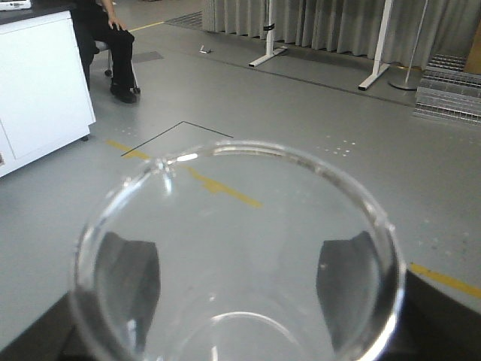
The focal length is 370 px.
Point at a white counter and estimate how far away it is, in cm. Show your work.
Location: (37, 89)
Edge pixels: (20, 21), (49, 153)
Apparent size = sqrt((49 - 20)^2 + (153 - 21)^2) = 135 px
Actual size: about 71.3 cm
Depth = focal length * actual size / apparent size = 370 * 71.3 / 135 = 195.4 cm
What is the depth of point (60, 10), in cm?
194.4
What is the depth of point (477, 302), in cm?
136.6
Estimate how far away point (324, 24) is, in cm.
366.3
